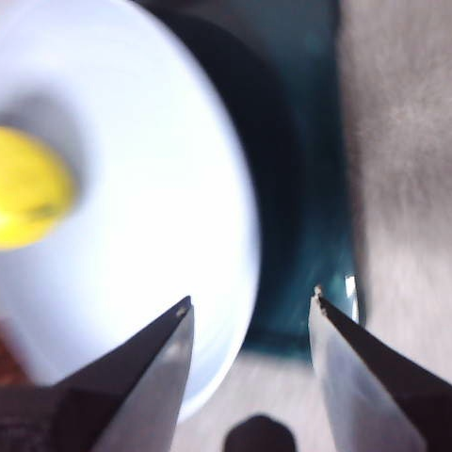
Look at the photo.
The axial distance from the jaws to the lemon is 76 millimeters.
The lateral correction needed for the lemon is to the left.
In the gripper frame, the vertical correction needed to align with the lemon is 20 millimeters up.
